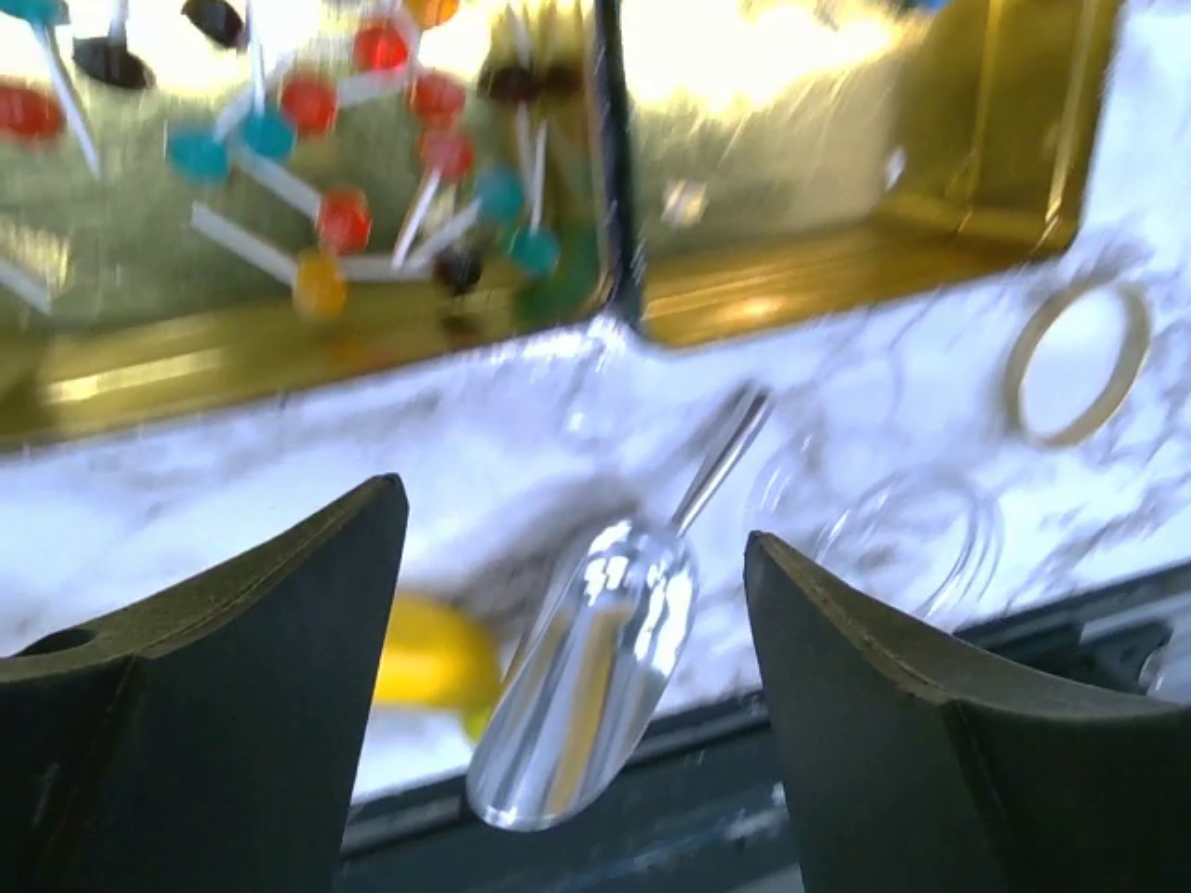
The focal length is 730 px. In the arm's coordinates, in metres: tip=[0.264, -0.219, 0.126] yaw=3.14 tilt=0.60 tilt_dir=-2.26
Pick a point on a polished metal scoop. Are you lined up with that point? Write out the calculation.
Polished metal scoop: pixel (598, 655)
Spot straight below the gripper: (447, 387)
Offset right in the picture: about 0.035 m
Offset up in the picture: about -0.091 m
Picture right, in the arm's axes = (cos(yaw), sin(yaw)) = (cos(3.14), sin(3.14)) = (-1.000, 0.002)
Picture up, in the arm's axes = (-sin(yaw), cos(yaw)) = (-0.002, -1.000)
Move = offset right * picture right + offset up * picture up = 0.035 * (-1.000, 0.002) + (-0.091) * (-0.002, -1.000) = (-0.035, 0.091) m
Goal = tip + move = (0.264, -0.219) + (-0.035, 0.091) = (0.229, -0.128) m
Length of the move = sqrt((-0.035)^2 + 0.091^2) = 0.097 m
Lined up (within 0.02 m)? 0.097 >= 0.02, so no
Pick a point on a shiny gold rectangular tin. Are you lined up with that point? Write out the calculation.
Shiny gold rectangular tin: pixel (845, 153)
Spot straight below the gripper: (447, 387)
Offset right in the picture: about 0.148 m
Offset up in the picture: about 0.070 m
Picture right, in the arm's axes = (cos(yaw), sin(yaw)) = (cos(3.14), sin(3.14)) = (-1.000, 0.002)
Picture up, in the arm's axes = (-sin(yaw), cos(yaw)) = (-0.002, -1.000)
Move = offset right * picture right + offset up * picture up = 0.148 * (-1.000, 0.002) + 0.070 * (-0.002, -1.000) = (-0.148, -0.070) m
Goal = tip + move = (0.264, -0.219) + (-0.148, -0.070) = (0.116, -0.289) m
Length of the move = sqrt((-0.148)^2 + (-0.070)^2) = 0.164 m
Lined up (within 0.02 m)? 0.164 >= 0.02, so no
